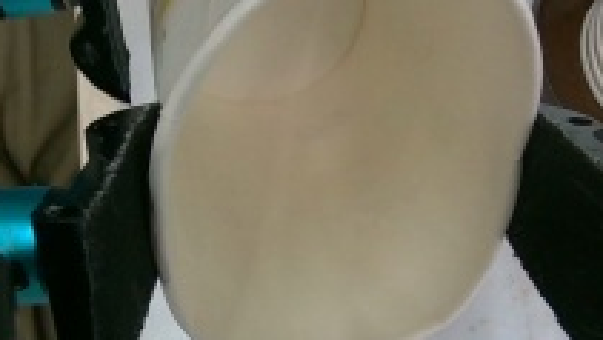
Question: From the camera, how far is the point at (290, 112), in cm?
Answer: 15cm

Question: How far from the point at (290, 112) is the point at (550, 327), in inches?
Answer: 6in

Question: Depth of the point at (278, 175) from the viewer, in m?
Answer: 0.13m

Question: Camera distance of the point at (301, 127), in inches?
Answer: 6in

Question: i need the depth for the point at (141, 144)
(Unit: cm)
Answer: 9cm

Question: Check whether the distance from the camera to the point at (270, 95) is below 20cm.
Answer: yes

